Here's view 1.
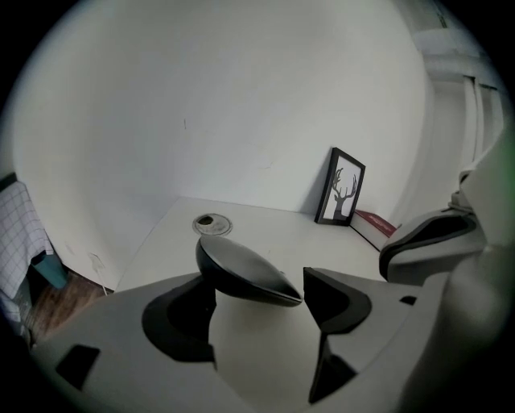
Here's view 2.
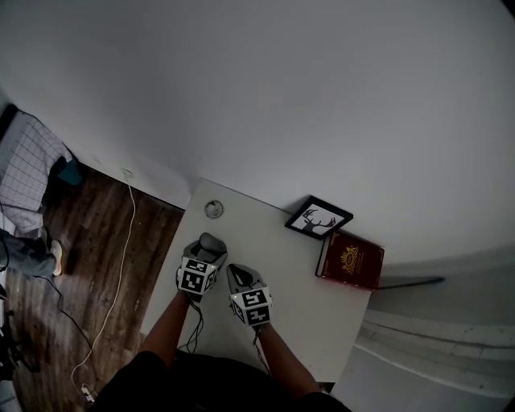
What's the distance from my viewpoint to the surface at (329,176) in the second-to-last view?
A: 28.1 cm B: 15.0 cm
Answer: A
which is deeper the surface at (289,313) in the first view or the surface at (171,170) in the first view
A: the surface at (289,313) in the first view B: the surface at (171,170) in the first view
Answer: B
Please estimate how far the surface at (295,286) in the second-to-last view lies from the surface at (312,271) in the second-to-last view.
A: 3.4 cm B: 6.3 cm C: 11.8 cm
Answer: B
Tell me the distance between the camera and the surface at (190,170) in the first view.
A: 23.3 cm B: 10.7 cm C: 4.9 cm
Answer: A
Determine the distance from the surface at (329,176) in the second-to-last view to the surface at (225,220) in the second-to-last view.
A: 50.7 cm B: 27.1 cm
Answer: B
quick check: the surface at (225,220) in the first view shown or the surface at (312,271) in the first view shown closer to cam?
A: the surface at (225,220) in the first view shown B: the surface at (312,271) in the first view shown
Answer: B
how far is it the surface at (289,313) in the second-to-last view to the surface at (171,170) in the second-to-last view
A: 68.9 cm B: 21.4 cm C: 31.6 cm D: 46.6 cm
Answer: C
